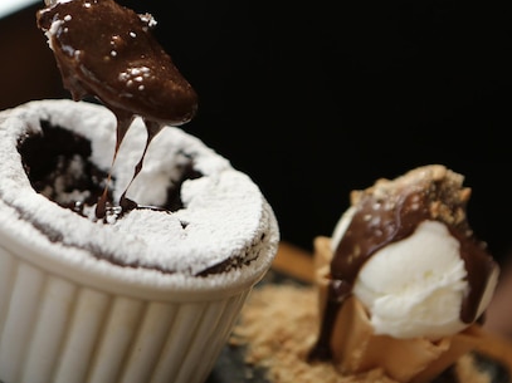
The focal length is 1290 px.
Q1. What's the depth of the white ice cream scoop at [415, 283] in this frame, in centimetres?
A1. 35.6 centimetres

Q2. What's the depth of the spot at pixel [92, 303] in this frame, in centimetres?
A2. 31.5 centimetres

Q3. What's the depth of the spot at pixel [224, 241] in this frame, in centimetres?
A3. 32.9 centimetres

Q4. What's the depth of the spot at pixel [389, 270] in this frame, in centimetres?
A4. 35.8 centimetres

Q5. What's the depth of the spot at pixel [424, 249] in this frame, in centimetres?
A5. 35.7 centimetres

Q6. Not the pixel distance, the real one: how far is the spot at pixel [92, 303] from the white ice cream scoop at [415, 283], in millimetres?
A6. 96 millimetres

